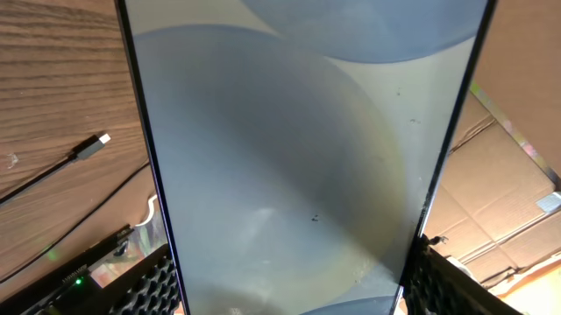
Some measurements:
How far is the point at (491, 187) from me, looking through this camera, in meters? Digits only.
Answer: 0.795
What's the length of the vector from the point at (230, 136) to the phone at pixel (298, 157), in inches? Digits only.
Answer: 0.7
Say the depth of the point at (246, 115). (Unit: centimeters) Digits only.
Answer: 6.4
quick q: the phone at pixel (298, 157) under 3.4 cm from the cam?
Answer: No.
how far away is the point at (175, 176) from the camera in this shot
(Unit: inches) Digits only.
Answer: 2.8
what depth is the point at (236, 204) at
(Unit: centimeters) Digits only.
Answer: 7.5
